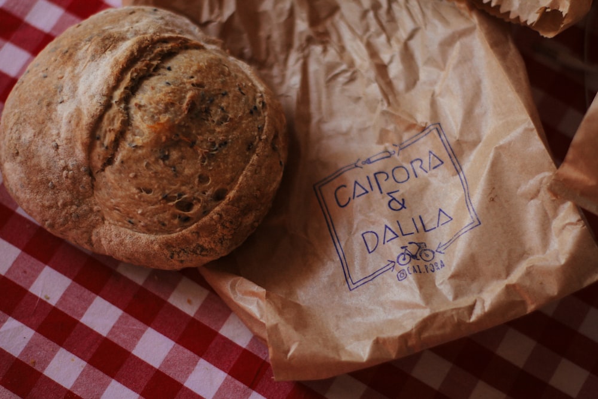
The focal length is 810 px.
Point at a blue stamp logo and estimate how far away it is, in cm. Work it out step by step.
Location: (397, 209)
Edge pixels: (337, 254), (458, 162)
Apparent size = sqrt((458 - 337)^2 + (254 - 162)^2) = 152 px
Real size ≈ 9.0 cm
Distance = focal length * real size / apparent size = 810 * 9.0 / 152 = 48.0 cm
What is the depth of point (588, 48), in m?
0.52
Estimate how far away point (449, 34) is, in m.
0.49
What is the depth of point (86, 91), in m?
0.43
